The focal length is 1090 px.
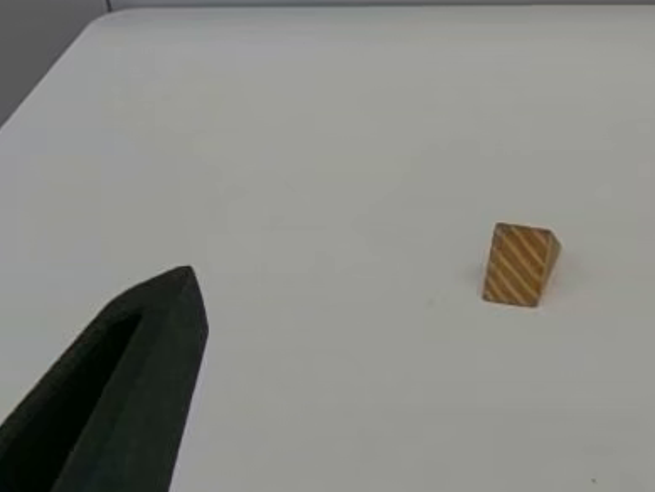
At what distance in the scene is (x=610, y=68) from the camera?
637mm

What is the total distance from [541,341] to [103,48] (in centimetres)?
39.8

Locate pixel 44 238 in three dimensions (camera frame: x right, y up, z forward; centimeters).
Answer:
(-12.8, 0.2, 54.8)

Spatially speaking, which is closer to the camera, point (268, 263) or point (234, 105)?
point (268, 263)

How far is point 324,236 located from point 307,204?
31 mm

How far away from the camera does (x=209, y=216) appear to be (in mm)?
547

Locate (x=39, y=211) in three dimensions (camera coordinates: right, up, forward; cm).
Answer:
(-13.5, 1.5, 57.0)

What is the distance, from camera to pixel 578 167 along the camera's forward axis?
0.545 meters

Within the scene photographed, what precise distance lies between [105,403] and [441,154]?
48.5 cm

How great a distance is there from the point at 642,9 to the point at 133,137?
0.331m

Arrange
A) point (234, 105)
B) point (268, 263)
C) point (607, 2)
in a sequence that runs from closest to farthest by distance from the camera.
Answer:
point (268, 263) → point (234, 105) → point (607, 2)

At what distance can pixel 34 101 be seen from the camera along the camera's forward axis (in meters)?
0.674

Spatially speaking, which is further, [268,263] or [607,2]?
[607,2]

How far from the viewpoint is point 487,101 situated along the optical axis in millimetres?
615

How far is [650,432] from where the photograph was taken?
1.261ft

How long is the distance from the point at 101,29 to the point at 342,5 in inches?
6.07

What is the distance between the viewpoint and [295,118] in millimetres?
623

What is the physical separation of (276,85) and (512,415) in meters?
0.317

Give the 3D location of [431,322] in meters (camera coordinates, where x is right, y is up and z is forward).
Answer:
(0.045, -0.032, 0.456)

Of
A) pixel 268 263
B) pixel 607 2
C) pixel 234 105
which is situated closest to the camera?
pixel 268 263

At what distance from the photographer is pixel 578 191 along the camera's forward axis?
1.728 ft

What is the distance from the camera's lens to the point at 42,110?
661 millimetres
